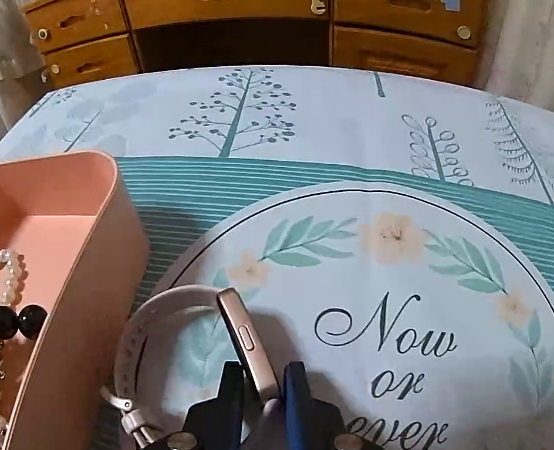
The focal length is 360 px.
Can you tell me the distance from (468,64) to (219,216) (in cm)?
79.6

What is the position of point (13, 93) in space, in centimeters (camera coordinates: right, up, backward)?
(-80.4, 45.4, -85.9)

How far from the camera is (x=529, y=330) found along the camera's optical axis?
0.13 meters

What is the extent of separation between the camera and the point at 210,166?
20.5 centimetres

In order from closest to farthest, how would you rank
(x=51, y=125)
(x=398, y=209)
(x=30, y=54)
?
(x=398, y=209), (x=51, y=125), (x=30, y=54)

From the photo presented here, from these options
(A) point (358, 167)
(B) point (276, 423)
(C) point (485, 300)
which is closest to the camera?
(B) point (276, 423)

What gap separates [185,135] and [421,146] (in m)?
0.15

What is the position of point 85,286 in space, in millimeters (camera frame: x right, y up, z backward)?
(-67, -19, -112)

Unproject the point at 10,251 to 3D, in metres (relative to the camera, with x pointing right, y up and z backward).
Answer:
(-0.150, -0.009, -0.163)

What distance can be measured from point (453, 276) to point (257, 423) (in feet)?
0.35

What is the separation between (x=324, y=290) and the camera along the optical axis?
148 mm

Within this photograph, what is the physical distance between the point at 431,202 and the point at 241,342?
0.13 m

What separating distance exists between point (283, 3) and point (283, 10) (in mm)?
16

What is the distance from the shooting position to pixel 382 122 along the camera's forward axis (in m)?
0.23

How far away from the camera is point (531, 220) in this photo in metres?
0.17

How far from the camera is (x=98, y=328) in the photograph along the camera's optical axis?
119 mm

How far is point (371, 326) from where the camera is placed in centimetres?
13.6

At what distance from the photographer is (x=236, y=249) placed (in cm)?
16.4

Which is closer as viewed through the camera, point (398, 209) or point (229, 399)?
point (229, 399)

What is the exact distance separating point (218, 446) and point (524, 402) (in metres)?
0.12

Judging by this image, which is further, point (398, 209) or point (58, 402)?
point (398, 209)

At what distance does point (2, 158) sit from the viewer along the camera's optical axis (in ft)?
0.82

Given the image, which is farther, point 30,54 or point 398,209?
point 30,54
